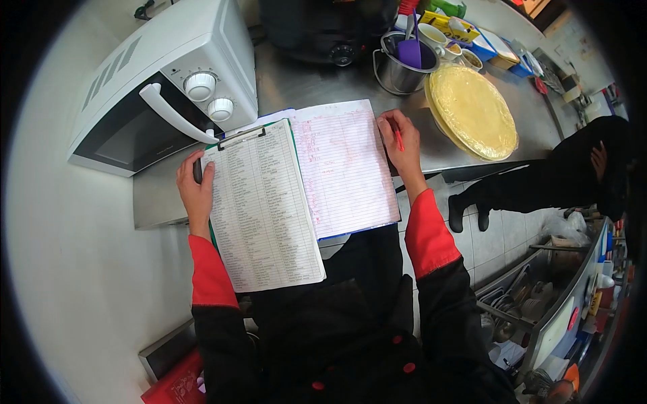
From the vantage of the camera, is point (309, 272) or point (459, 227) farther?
point (459, 227)

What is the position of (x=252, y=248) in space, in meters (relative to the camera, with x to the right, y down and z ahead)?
(-0.144, 0.073, 0.398)

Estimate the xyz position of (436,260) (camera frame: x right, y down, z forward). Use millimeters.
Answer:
(197, 84, 319)

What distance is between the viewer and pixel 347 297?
18.29 inches

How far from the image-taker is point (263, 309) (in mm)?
479

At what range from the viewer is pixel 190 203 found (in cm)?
35.5

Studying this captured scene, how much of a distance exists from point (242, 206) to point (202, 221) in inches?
3.59

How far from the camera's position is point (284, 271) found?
397 millimetres

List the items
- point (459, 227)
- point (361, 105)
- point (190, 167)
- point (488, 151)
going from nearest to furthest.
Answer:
point (488, 151) → point (190, 167) → point (361, 105) → point (459, 227)

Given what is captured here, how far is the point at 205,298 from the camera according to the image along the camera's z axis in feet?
1.059

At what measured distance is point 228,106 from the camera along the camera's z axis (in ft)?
0.946

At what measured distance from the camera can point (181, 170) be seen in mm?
361

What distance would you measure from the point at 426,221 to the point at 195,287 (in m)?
0.456

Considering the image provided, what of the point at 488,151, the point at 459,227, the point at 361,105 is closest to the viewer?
the point at 488,151

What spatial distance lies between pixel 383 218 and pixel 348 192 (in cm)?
8.6

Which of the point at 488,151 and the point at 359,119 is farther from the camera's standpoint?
the point at 359,119

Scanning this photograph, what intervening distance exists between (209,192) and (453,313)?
0.501 meters

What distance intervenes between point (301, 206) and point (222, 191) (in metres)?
0.172

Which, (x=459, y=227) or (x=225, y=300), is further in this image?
(x=459, y=227)

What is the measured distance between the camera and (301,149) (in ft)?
1.300

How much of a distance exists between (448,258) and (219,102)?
47.5 centimetres

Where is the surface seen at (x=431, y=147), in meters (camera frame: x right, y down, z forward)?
(0.253, -0.153, 0.426)

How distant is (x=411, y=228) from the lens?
1.218ft
